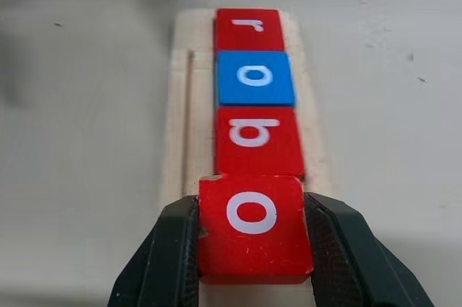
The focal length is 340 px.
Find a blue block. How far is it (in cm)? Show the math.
Pixel: (253, 78)
Opposite edges: (216, 79), (291, 79)
Apparent span = 291 - 216 = 75 px
Physical span: about 3.1 cm
Depth = focal length * physical span / apparent span = 340 * 3.1 / 75 = 14.1 cm
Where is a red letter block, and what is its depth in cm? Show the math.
Pixel: (253, 237)
Opposite edges: (255, 176), (255, 283)
Apparent span = 283 - 176 = 107 px
Physical span: about 3.0 cm
Depth = focal length * physical span / apparent span = 340 * 3.0 / 107 = 9.5 cm
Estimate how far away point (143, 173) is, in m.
0.12
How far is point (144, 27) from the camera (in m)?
0.17
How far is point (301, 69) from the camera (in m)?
0.15
